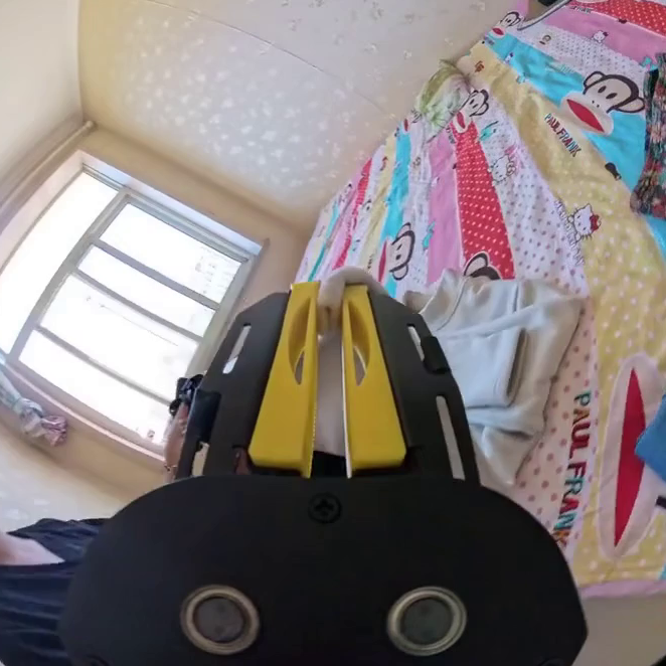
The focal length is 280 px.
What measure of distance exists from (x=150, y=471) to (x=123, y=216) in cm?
191.7

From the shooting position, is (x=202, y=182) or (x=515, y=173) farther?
(x=202, y=182)

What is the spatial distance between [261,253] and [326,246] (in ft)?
2.69

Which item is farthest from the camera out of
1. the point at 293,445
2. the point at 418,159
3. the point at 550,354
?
the point at 418,159

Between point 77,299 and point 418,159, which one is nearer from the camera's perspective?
point 418,159

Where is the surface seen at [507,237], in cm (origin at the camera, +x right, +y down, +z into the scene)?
(29.2, -14.8, 39.8)

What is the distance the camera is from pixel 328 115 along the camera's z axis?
119.5cm

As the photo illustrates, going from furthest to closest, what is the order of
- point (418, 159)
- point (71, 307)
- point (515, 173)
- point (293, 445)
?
point (71, 307)
point (418, 159)
point (515, 173)
point (293, 445)

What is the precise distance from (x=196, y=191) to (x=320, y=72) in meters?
1.35

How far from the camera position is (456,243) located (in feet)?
1.70

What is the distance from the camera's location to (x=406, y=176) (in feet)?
2.83

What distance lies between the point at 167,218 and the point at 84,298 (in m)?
0.91

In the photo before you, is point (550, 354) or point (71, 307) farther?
point (71, 307)

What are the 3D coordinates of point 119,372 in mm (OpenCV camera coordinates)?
(-1442, 316, 1592)

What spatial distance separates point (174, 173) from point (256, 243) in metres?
0.91

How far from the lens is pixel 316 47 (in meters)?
0.86

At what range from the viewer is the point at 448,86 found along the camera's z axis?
27.02 inches

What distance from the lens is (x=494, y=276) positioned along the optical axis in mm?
404

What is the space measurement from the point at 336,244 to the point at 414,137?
582 mm

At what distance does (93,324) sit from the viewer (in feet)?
5.08

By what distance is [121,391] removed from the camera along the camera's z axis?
1.57 m

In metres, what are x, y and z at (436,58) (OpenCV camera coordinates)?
(0.464, -1.149, 0.790)

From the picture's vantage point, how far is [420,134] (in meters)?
0.90
